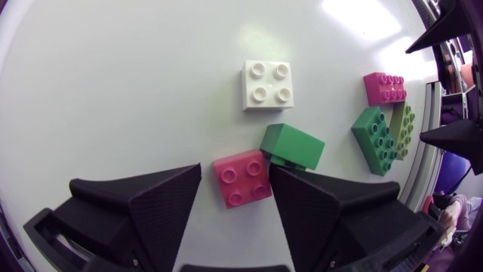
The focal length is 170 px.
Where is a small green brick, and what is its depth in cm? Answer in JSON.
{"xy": [289, 143], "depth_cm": 9.4}
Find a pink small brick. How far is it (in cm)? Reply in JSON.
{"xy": [240, 170], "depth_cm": 10.2}
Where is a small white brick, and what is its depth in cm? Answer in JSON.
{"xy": [267, 90], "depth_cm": 10.5}
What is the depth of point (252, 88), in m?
0.104
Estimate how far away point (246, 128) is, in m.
0.122
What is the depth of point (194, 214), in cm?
11.7
